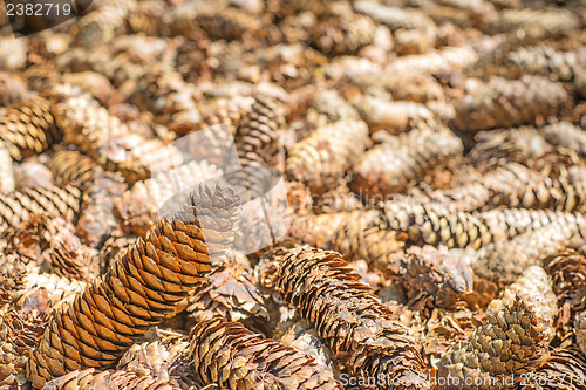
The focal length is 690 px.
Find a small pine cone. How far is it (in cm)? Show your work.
Pixel: (137, 289)
Endpoints: (32, 381), (238, 200)
Span in the image = sqrt((238 - 32)^2 + (381 - 200)^2) = 274 px
Physical span ≈ 11.5 cm
Depth = focal length * physical span / span in the image = 690 * 11.5 / 274 = 29.0 cm
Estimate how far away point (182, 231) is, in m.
0.282
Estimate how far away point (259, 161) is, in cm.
37.1
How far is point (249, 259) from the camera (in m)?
0.339
